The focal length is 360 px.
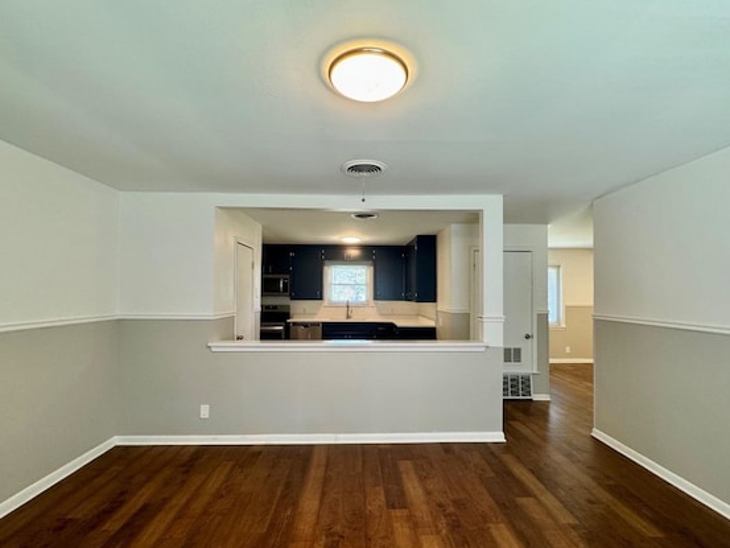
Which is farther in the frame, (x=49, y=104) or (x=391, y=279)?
(x=391, y=279)

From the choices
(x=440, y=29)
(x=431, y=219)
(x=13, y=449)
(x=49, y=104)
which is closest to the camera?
(x=440, y=29)

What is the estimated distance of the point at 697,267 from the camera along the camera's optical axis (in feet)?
8.19

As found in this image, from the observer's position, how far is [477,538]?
6.41 ft

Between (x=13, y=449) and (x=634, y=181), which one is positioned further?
(x=634, y=181)

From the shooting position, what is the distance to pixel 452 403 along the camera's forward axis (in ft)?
10.9

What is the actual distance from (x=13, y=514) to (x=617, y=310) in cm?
472

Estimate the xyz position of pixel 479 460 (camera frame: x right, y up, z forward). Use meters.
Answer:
(0.95, -1.54, 2.92)

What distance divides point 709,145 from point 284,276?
5.52 m

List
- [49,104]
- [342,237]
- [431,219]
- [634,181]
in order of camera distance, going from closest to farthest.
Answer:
[49,104] < [634,181] < [431,219] < [342,237]

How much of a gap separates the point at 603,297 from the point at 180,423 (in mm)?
4131

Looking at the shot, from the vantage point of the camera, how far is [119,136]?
2181mm

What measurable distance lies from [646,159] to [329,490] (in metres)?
3.15

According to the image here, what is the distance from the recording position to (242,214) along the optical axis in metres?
4.15

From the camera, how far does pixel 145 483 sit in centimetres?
252

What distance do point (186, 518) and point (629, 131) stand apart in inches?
135

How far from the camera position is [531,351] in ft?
15.8

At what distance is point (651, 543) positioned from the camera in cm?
192

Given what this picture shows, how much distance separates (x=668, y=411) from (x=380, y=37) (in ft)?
10.5

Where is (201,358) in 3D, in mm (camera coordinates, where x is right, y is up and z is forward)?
(-1498, -782, 3277)

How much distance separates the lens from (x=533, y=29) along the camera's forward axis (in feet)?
4.19

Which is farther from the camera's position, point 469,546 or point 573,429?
point 573,429

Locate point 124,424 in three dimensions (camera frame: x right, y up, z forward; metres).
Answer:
(-2.17, -1.37, 3.21)
